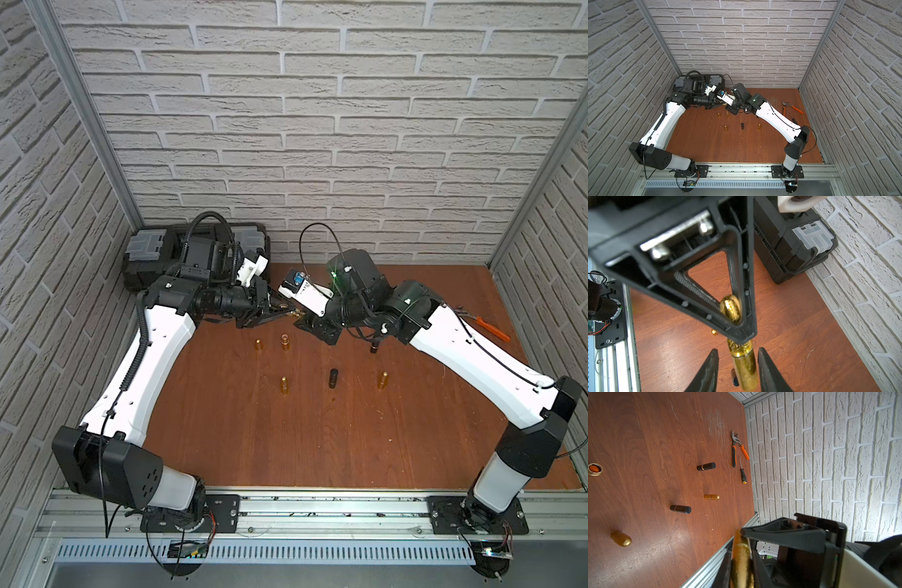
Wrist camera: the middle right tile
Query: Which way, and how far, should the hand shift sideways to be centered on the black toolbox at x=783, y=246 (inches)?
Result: Right by 5.4 inches
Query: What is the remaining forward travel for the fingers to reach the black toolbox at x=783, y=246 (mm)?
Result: Approx. 324 millimetres
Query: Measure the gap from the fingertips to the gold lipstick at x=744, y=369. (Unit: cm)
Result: Approx. 1.1 centimetres
